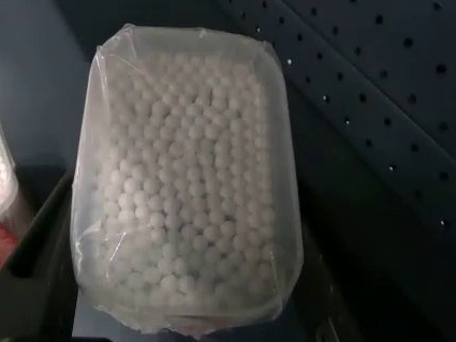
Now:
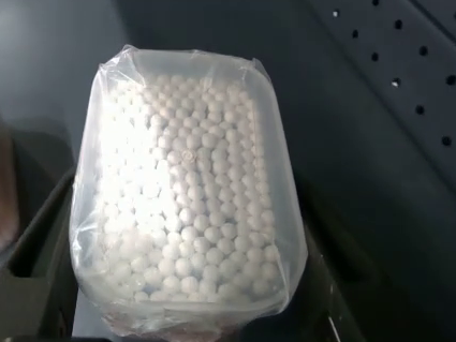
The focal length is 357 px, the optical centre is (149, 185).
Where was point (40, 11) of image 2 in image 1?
[20, 65]
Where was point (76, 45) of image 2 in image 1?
[56, 90]
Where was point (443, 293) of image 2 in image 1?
[353, 230]
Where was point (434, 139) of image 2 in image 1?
[335, 121]
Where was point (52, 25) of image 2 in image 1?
[32, 75]
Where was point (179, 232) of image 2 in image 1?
moved
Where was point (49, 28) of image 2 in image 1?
[31, 79]
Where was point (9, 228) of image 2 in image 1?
hidden
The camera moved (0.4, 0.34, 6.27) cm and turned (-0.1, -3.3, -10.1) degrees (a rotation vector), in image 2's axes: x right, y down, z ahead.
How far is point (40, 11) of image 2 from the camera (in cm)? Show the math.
In image 1: (20, 65)
Lens distortion: small
Corrected for the turn = (20, 65) rotated by (0.1, 3.3, 10.1) degrees = (65, 48)
Shift in y = 48 - 11 = 37 px
Pixels from centre = 48 - 185 = -137 px
Depth = (focal length * move down - pixels from centre * move ahead) / shift = (357 * 0.34 - (-137) * 6.27) / 37 = (121.38 - (-858.99)) / 37 = 980.37 / 37 = 26.5 cm
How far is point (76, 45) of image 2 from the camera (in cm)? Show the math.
In image 1: (56, 90)
Lens distortion: small
Corrected for the turn = (56, 90) rotated by (0.1, 3.3, 10.1) degrees = (95, 78)
Shift in y = 78 - 45 = 33 px
Pixels from centre = 78 - 185 = -107 px
Depth = (focal length * move down - pixels from centre * move ahead) / shift = (357 * 0.34 - (-107) * 6.27) / 33 = (121.38 - (-670.89)) / 33 = 792.27 / 33 = 24.0 cm
